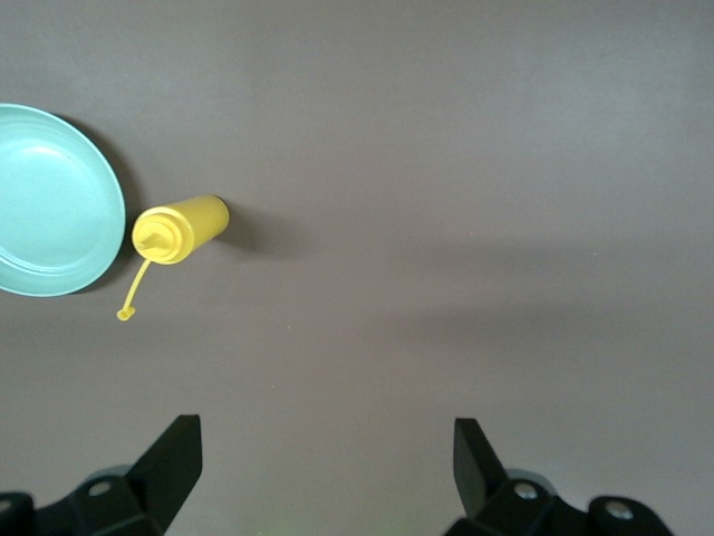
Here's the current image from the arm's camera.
1. Report the point-to-point distance between the squeeze bottle at x=182, y=227 and the mint-green plate at x=50, y=201.
About 22.5 cm.
2. From the camera, how far is the squeeze bottle at x=182, y=227?
About 35.0 cm.
3. Work out how far the mint-green plate at x=50, y=201 is from the camera's viewpoint.
About 46.3 cm.
